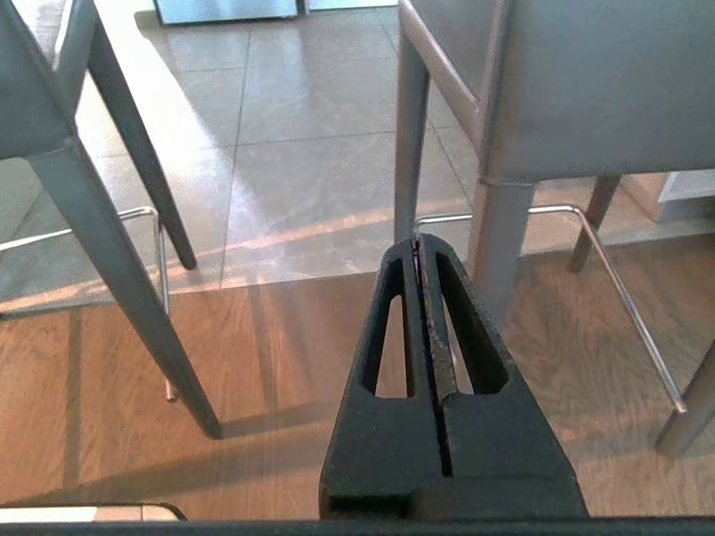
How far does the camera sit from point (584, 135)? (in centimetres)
33.5
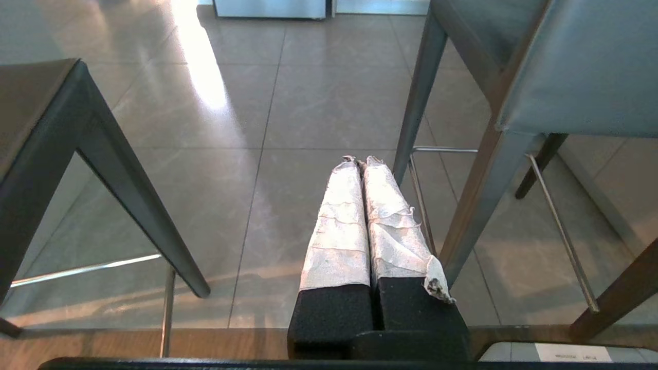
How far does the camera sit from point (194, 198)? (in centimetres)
96.0
